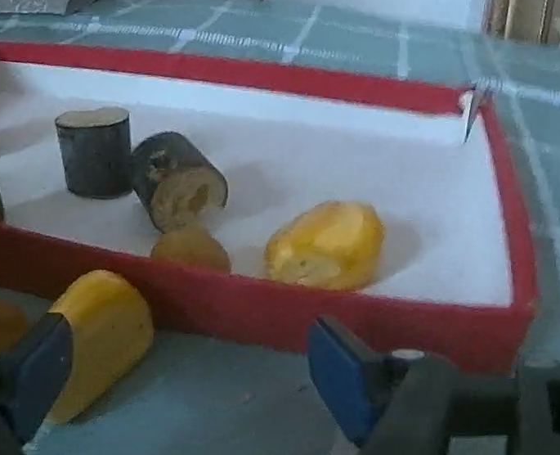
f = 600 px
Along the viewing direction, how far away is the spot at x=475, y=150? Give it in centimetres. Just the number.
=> 33.1
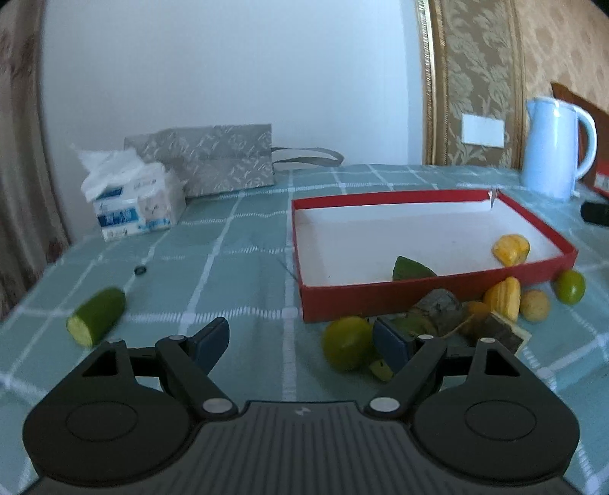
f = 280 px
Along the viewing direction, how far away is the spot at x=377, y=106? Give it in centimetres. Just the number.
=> 74.0
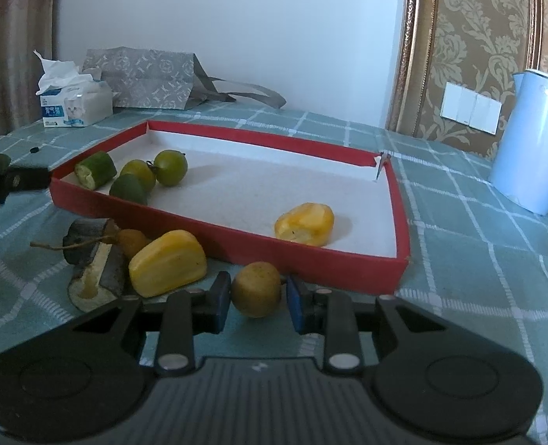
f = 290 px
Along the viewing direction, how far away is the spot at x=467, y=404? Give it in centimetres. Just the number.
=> 3.9
